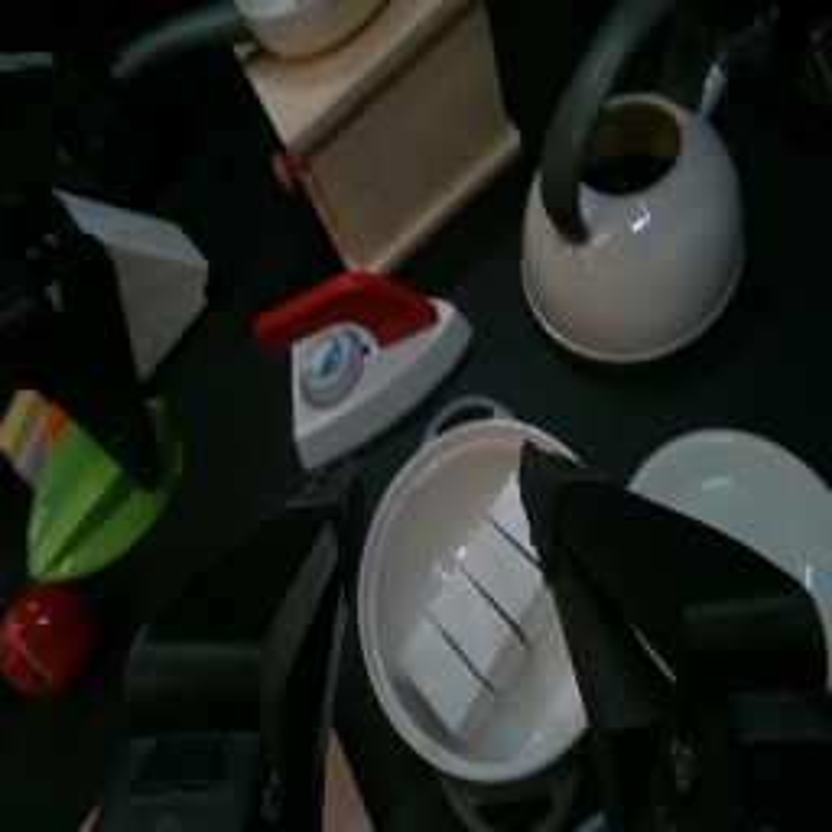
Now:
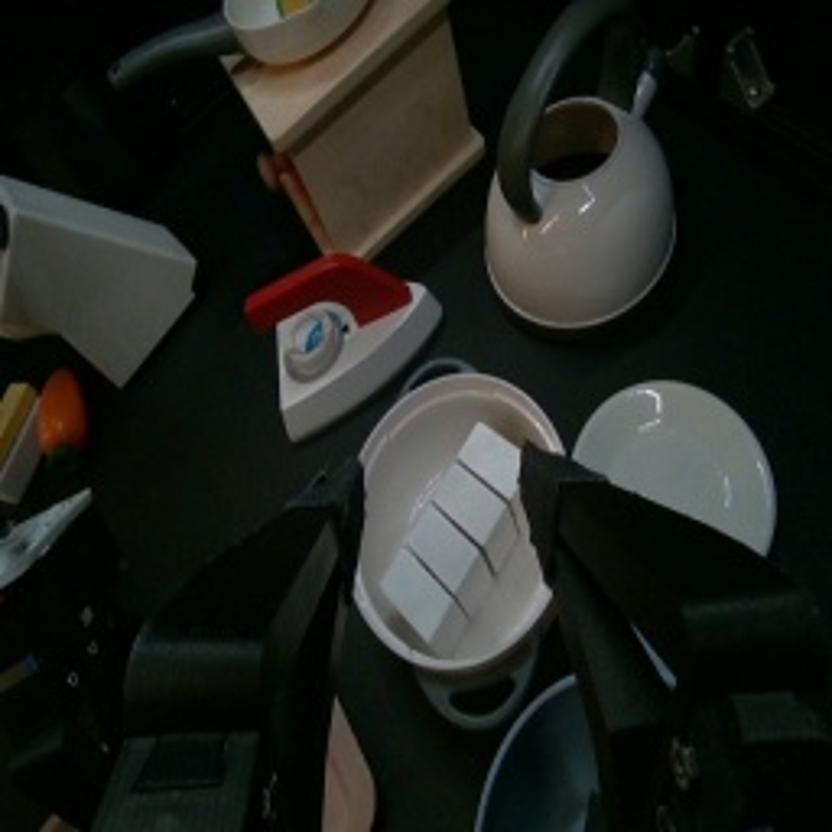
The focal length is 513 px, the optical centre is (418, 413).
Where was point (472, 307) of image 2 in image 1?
[506, 328]
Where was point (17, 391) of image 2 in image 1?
[25, 398]
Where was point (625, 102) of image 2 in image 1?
[690, 100]
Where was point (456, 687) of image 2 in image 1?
[486, 797]
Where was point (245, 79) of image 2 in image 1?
[258, 71]
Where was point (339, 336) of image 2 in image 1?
[359, 359]
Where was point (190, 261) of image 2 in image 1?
[202, 265]
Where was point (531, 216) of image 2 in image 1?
[577, 235]
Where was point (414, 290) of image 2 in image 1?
[441, 310]
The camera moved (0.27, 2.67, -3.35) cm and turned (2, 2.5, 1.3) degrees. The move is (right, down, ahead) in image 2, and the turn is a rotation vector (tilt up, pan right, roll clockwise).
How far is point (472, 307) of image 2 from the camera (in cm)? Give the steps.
Match in image 1: (506, 328)
Lens distortion: small, but non-square pixels can throw off triangulation
Depth by eye ≈ 36.8 cm
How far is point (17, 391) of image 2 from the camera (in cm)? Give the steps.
Match in image 1: (25, 398)
Lens distortion: small
Without the rotation = (25, 398) rotated by (-2, -2.5, -1.3) degrees = (-12, 425)
Disparity in y = 425 − 391 = 34 px
Pixels from centre = 425 − 413 = 12 px
Depth = (focal length × move down − pixels from centre × move ahead) / disparity = (513 × 2.67 − 12 × (-3.35)) / 34 = (1369.71 − (-40.2)) / 34 = 1409.91 / 34 = 41.5 cm
